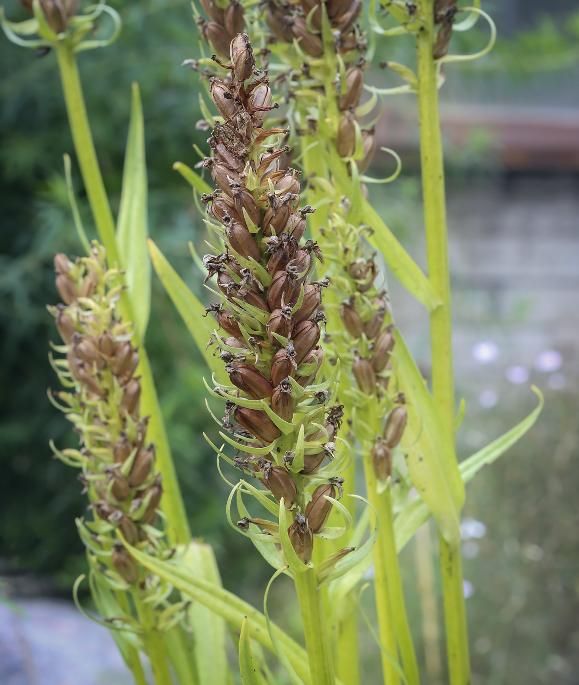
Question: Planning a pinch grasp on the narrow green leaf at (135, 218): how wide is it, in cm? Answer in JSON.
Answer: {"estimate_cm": 1.0}

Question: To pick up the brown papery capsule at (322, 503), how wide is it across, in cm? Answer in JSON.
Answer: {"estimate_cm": 0.5}

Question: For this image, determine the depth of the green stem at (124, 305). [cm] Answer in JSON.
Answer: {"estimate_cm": 33.4}

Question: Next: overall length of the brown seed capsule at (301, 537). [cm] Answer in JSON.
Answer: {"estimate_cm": 1.3}

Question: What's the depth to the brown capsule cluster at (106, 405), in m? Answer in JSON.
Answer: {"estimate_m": 0.288}

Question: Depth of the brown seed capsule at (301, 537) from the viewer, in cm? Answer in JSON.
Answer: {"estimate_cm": 23.6}

